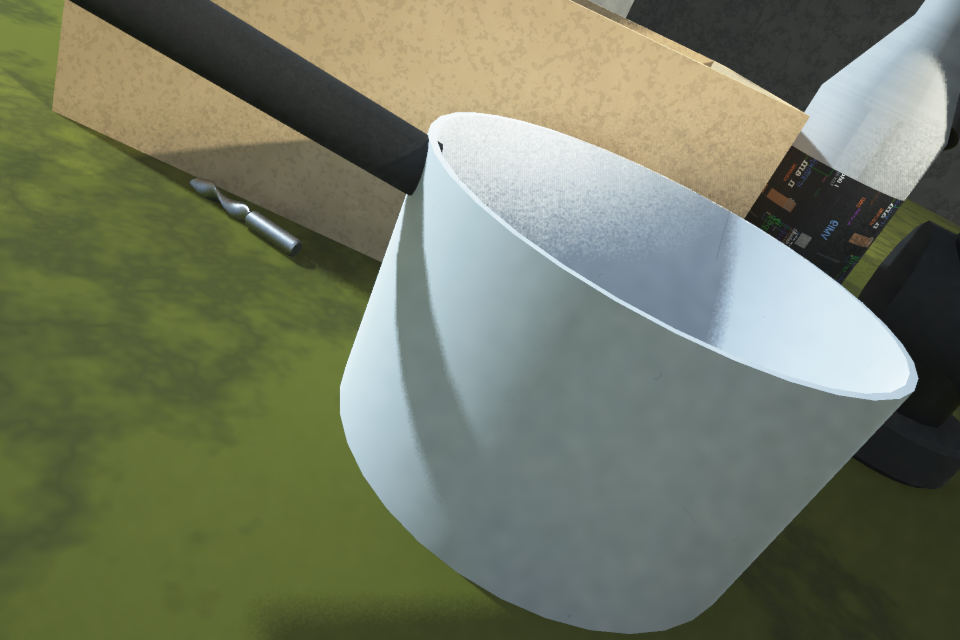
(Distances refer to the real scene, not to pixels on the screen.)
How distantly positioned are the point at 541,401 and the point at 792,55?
3288 mm

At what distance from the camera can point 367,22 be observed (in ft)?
1.151

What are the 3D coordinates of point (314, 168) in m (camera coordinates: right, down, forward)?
(-0.094, -0.086, 0.389)

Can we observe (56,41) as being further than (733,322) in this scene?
Yes

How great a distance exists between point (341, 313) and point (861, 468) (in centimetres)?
34.0

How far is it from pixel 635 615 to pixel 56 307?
0.243 metres

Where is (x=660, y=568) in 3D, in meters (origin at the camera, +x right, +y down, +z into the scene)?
(0.059, 0.081, 0.223)

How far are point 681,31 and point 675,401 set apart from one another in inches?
142.00

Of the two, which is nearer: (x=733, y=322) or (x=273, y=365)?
(x=273, y=365)

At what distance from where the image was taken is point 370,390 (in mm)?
252

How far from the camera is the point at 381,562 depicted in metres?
0.226

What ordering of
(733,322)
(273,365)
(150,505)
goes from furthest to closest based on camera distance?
(733,322), (273,365), (150,505)

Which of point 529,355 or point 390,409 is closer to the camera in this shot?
point 529,355

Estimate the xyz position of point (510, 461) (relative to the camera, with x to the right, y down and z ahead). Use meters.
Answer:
(0.009, 0.044, 0.211)

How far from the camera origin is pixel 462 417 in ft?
0.711

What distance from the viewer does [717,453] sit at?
0.643 ft

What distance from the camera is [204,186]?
38.2cm

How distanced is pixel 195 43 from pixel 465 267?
107 millimetres

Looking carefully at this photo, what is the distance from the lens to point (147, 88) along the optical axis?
0.384 metres

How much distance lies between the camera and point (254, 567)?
0.675ft

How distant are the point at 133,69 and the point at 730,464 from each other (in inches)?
14.52

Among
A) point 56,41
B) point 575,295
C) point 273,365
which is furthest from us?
point 56,41

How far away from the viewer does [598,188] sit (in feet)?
1.179
